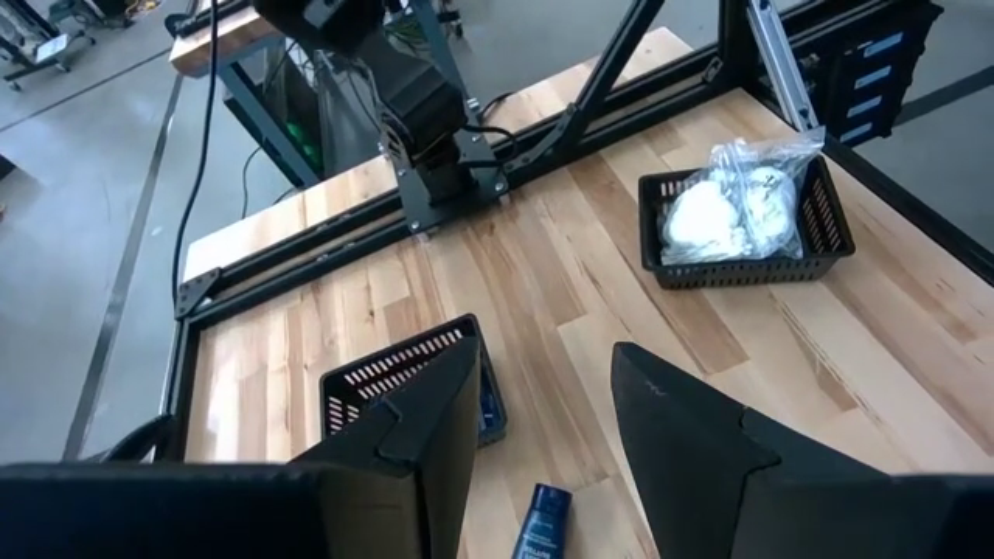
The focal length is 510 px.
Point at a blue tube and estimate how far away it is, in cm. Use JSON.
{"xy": [544, 525], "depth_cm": 35.6}
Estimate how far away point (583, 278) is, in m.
0.501
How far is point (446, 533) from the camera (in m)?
0.076
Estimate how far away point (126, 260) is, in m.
2.492
